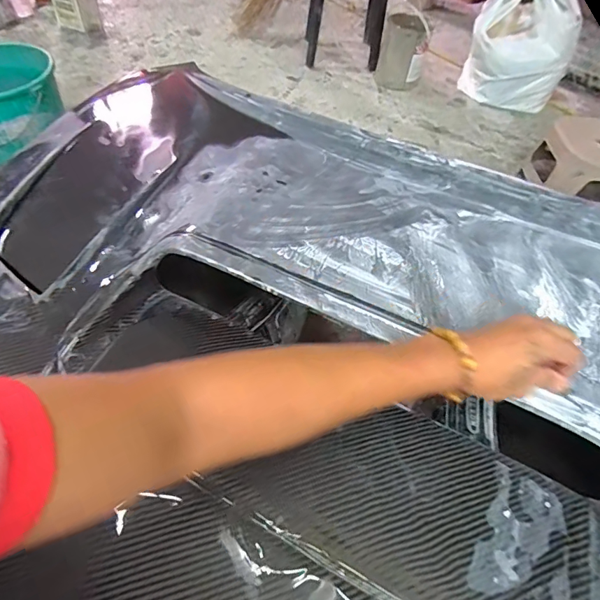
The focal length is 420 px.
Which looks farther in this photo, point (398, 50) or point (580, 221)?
point (398, 50)

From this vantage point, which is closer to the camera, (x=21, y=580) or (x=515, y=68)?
(x=21, y=580)

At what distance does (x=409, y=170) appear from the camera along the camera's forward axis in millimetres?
765

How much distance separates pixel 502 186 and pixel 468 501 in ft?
1.791

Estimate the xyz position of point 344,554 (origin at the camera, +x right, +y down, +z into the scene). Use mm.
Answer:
(40, 237, 411)

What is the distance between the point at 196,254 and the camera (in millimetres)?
510

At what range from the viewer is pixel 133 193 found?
2.156 ft

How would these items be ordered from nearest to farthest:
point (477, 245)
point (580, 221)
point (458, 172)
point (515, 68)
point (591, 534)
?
point (591, 534) < point (477, 245) < point (580, 221) < point (458, 172) < point (515, 68)

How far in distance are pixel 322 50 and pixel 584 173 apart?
1.156 m

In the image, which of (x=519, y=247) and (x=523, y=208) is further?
(x=523, y=208)

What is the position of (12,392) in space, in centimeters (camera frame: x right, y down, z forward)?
(-14.7, 4.7, 21.1)

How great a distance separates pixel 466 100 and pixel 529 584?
1549 mm

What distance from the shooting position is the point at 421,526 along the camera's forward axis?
1.422 feet

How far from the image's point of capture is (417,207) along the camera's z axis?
2.234ft

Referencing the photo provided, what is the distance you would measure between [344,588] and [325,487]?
0.084 meters

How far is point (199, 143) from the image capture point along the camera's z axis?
76.3cm

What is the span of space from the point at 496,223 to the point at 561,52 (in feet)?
3.658

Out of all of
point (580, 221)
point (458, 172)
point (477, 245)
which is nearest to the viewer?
point (477, 245)

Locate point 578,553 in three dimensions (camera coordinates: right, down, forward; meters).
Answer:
(0.270, 0.246, 0.440)

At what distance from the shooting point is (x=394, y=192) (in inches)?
27.77

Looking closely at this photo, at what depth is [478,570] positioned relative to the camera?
0.417 metres

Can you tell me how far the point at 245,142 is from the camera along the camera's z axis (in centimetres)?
78.0

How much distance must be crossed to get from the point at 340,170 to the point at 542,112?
3.960 ft
